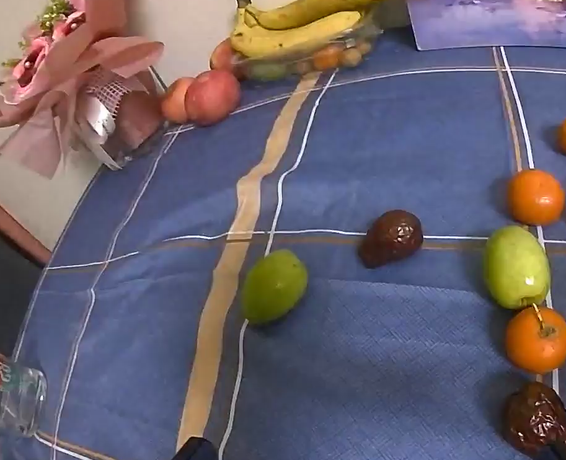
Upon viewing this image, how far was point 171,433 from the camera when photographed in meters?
0.240

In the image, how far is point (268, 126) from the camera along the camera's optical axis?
1.374 feet

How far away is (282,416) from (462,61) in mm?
388

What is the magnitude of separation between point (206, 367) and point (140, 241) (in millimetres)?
195

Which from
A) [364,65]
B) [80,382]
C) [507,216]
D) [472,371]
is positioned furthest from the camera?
[364,65]

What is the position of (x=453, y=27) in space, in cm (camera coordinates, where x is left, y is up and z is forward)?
(-17.5, 25.1, 37.2)

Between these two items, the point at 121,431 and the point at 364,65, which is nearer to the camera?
the point at 121,431

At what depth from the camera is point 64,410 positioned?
0.318 metres

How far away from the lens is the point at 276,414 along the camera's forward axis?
21.3cm

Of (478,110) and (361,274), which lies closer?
(361,274)

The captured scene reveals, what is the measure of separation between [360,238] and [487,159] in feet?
0.386

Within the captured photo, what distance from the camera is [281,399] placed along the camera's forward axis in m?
0.217

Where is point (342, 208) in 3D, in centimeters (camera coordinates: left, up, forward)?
(-4.5, 1.7, 28.9)

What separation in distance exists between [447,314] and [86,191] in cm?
61.5

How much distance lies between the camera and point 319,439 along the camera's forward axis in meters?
0.191

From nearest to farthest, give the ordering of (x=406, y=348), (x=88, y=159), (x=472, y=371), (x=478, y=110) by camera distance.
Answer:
1. (x=472, y=371)
2. (x=406, y=348)
3. (x=478, y=110)
4. (x=88, y=159)

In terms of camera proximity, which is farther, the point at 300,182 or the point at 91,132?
the point at 91,132

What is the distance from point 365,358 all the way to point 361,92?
287 millimetres

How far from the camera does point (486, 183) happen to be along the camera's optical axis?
0.247 meters

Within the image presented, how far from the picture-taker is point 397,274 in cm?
23.3

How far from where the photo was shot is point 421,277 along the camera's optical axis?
0.736 ft

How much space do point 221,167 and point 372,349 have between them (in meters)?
0.270

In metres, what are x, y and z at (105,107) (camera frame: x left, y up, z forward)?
(0.231, 0.167, 0.439)
